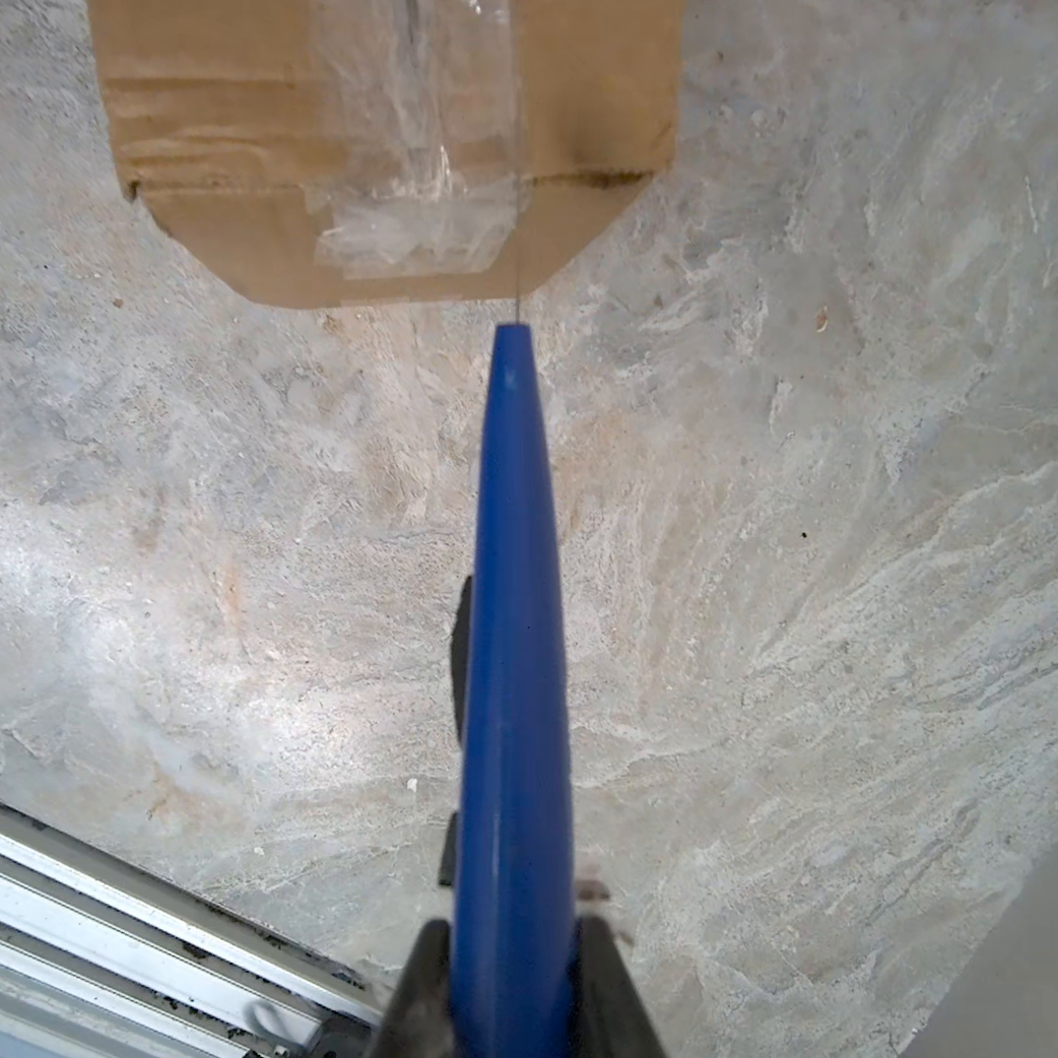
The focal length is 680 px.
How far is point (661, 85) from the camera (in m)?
0.161
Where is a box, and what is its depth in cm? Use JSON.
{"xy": [254, 143], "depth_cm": 14.7}
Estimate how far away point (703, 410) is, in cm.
34.4
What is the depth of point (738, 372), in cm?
34.3
